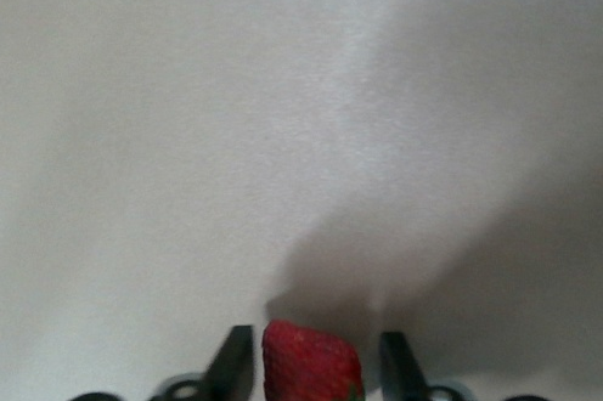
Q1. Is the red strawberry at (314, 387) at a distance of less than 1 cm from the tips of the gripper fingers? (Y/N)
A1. N.

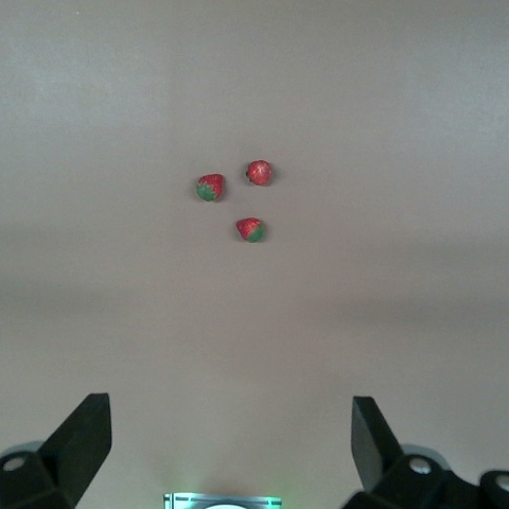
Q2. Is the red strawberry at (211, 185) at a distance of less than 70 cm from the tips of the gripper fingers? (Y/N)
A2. Y.

